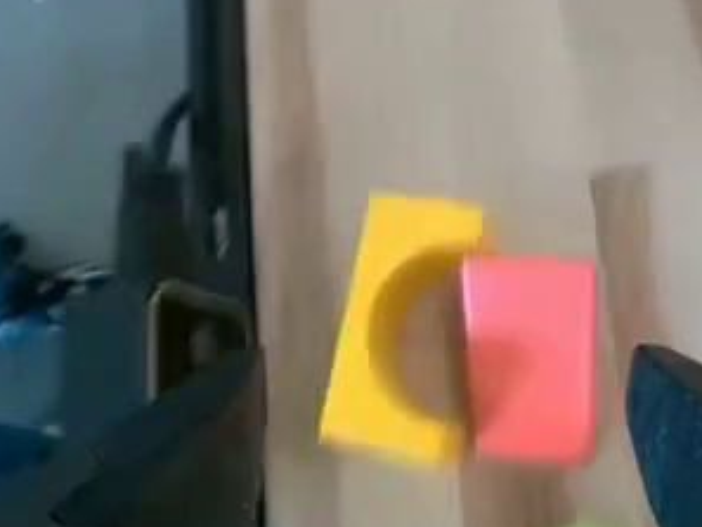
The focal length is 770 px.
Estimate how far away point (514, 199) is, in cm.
21.1
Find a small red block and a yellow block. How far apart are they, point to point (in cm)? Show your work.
Small red block: at (528, 294), depth ≈ 17.1 cm
Yellow block: at (424, 232), depth ≈ 18.4 cm
Gap in the image plane ≈ 2.7 cm
Depth gap = 18.4 − 17.1 = 1.3 cm
Straight-line distance = √(gap in the image plane² + depth gap²) = √(2.7² + 1.3²) = 3.0 cm
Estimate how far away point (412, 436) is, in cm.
17.4
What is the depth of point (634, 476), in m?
0.186
